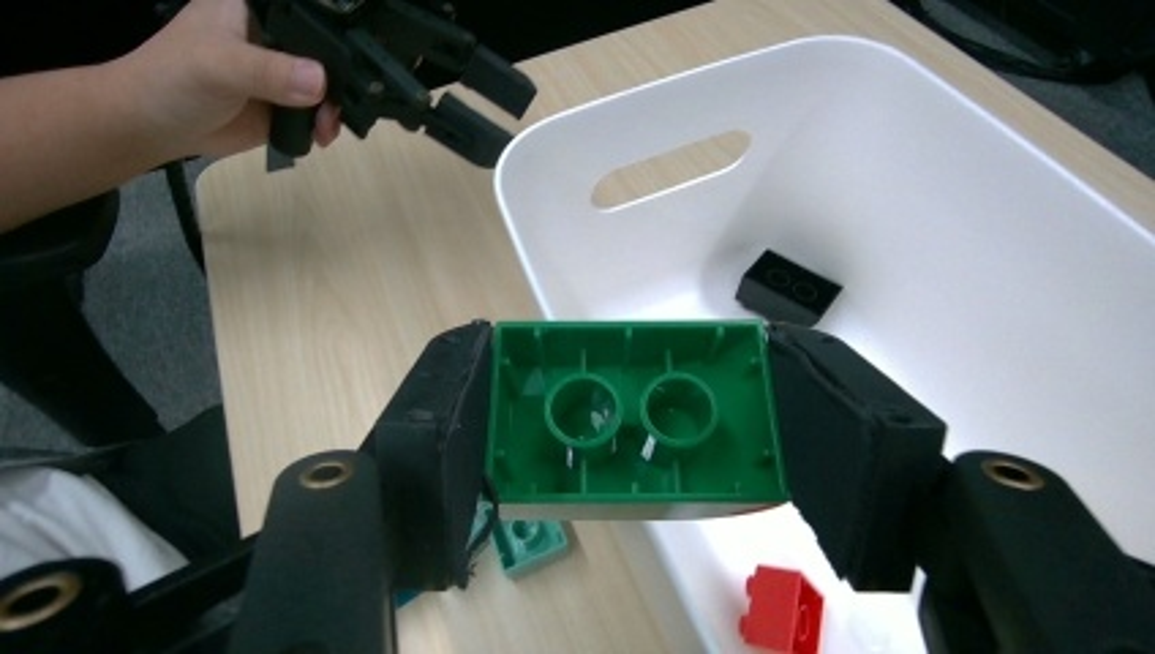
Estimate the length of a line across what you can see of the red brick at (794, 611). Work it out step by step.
Physical size ≈ 3.1 cm
Edges: (747, 605), (822, 616)
Size in pixels = √((822 - 747)² + (616 - 605)²) = 76 px
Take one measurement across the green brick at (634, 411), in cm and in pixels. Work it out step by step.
Physical size ≈ 3.1 cm
Edges: (634, 324), (636, 517)
Size in pixels = √((636 - 634)² + (517 - 324)²) = 193 px
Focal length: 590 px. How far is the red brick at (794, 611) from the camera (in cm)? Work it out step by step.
Depth = focal length · physical size / size in pixels = 590 · 3.1 / 76 = 24.1 cm
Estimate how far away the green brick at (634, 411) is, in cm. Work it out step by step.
Depth = focal length · physical size / size in pixels = 590 · 3.1 / 193 = 9.5 cm
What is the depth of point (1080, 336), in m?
0.21
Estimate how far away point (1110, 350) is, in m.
0.21
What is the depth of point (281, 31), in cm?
26.1
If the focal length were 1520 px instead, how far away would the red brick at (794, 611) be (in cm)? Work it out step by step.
Depth = focal length · physical size / size in pixels = 1520 · 3.1 / 76 = 62.0 cm
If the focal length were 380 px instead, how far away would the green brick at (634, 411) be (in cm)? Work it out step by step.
Depth = focal length · physical size / size in pixels = 380 · 3.1 / 193 = 6.1 cm
